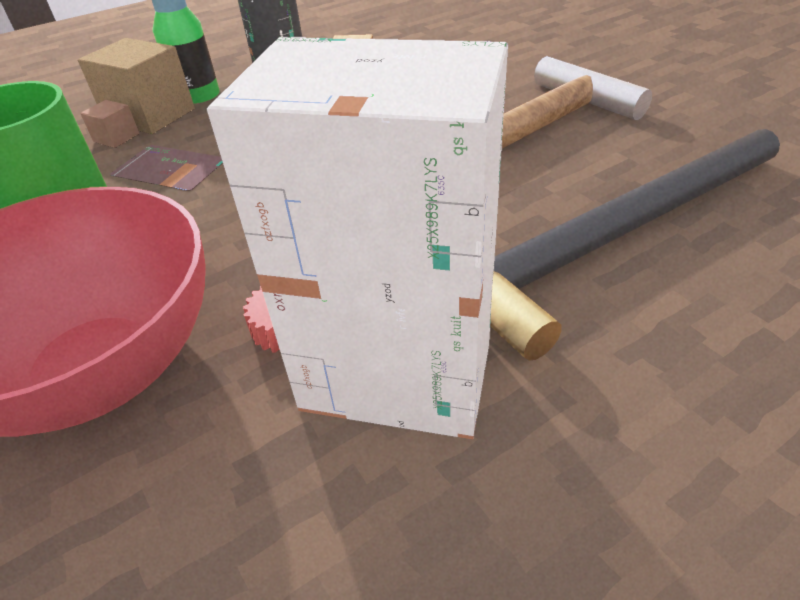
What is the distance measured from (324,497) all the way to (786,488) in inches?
8.20

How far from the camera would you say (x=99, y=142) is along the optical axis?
1.780ft

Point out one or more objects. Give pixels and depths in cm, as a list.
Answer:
- cube [110, 123]: 52.4 cm
- box [140, 81]: 52.4 cm

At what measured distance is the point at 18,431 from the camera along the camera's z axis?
26.2 centimetres

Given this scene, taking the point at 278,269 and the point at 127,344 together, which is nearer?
the point at 278,269

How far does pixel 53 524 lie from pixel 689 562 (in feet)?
0.923

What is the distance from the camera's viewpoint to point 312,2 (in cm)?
81.8

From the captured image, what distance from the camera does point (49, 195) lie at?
0.353 metres

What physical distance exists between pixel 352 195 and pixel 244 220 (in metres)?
0.048

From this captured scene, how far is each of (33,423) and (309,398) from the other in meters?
0.122

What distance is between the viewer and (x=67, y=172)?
0.361 metres

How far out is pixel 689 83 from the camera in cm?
56.1

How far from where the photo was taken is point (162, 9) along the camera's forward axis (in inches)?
21.36

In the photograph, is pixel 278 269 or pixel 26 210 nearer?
pixel 278 269

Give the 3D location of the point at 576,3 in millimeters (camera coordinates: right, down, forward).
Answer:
(226, -380, 747)

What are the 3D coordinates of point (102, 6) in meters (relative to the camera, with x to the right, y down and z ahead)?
(-1.540, -1.520, 3.019)

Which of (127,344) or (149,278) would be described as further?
(149,278)

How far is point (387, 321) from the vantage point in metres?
0.243
